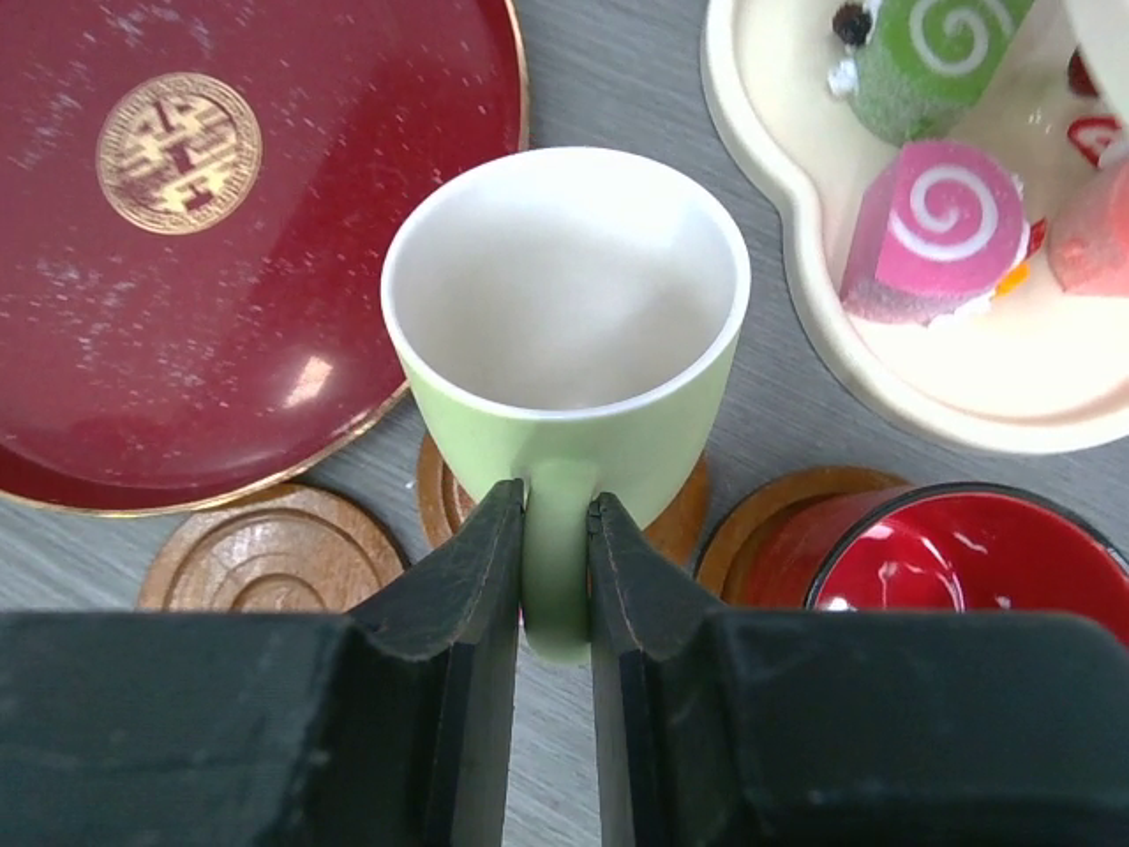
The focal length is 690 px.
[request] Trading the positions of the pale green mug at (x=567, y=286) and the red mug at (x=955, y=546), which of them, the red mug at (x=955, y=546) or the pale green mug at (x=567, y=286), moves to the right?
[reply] the pale green mug
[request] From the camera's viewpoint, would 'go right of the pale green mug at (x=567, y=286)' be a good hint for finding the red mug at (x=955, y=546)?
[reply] yes
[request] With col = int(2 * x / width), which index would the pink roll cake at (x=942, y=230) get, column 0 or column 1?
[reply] column 1
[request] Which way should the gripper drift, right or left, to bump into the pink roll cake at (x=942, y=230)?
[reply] right
